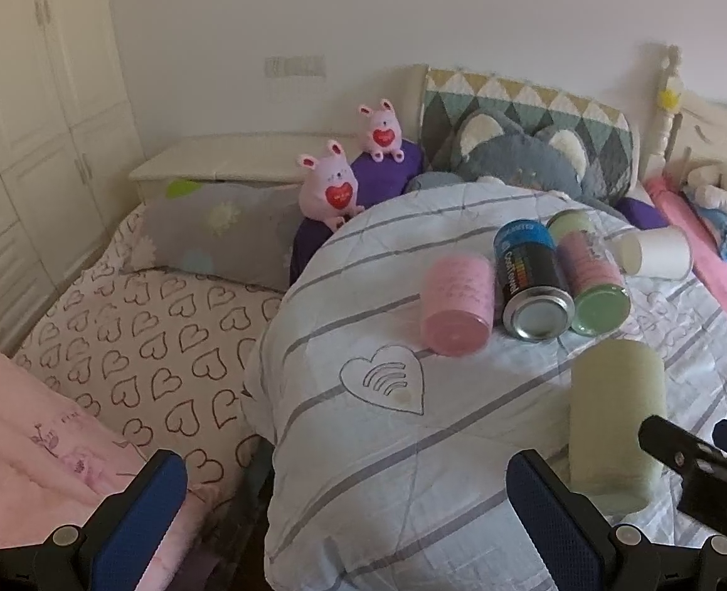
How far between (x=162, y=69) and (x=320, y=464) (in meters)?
1.854

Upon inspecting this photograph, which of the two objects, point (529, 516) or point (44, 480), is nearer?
point (529, 516)

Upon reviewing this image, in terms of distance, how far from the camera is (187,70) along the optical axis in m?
1.366

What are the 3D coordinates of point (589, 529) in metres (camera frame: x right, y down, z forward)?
(0.051, 0.049, 0.063)

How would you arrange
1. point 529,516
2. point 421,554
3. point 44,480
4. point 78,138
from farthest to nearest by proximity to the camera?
point 78,138 → point 44,480 → point 421,554 → point 529,516

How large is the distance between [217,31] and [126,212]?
1.026m

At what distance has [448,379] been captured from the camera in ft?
0.940

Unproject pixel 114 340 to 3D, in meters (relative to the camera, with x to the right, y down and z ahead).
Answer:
(-0.679, 0.105, 0.895)

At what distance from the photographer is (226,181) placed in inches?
47.88

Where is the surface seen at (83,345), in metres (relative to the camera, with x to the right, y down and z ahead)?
(-0.791, 0.118, 0.882)

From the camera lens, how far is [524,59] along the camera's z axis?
1011mm

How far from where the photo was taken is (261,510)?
2.396 feet

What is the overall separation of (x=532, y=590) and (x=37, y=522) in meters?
0.571

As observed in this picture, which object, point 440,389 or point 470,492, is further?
point 440,389

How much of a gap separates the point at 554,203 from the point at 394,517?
50.0cm

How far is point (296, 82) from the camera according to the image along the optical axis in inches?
51.70

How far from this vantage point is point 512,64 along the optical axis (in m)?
1.039

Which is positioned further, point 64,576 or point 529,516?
point 529,516

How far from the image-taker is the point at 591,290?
0.981 ft

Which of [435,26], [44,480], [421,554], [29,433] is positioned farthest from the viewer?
[435,26]

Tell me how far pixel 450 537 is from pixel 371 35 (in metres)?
1.400

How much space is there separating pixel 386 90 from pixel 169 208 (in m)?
0.842

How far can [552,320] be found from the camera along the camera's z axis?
0.969ft
